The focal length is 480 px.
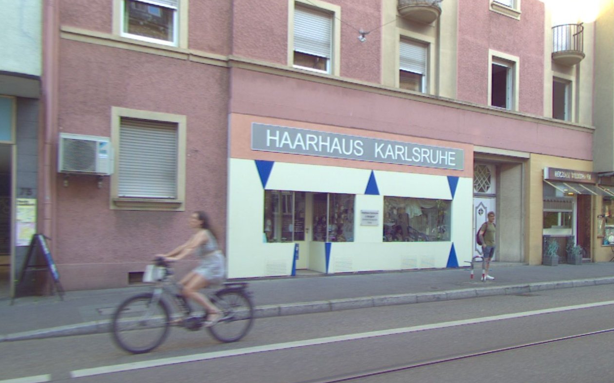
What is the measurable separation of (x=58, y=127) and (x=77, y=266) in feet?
8.68

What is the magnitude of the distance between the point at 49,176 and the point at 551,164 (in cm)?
1543

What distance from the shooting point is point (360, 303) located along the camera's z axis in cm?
920

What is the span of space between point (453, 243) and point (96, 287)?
32.8ft

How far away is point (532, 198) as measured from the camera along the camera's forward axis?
16.4 m

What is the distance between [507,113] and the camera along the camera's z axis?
15909mm

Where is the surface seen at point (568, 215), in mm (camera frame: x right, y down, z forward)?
(10068, 894, 18173)

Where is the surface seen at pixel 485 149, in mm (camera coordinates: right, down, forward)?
(5808, -1302, 15531)

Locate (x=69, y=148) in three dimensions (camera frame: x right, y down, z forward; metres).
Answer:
(-4.42, -0.76, 9.20)

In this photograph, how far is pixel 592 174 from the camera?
1784 centimetres

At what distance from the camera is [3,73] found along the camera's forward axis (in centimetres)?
834

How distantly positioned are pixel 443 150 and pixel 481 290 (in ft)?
15.9

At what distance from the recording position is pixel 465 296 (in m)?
10.2

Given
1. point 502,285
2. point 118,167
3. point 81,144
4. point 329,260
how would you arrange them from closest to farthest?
point 81,144
point 118,167
point 502,285
point 329,260

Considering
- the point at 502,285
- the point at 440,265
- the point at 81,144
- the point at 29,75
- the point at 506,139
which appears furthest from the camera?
the point at 506,139

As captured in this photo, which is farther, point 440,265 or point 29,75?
point 440,265

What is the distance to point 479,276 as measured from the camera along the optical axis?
39.2 feet

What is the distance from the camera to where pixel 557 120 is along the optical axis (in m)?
17.2

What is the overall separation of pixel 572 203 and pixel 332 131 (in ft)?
37.8

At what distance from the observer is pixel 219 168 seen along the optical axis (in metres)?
11.2

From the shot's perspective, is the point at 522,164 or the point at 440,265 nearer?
the point at 440,265

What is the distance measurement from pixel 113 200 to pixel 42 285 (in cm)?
201

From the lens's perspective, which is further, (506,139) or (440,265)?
(506,139)
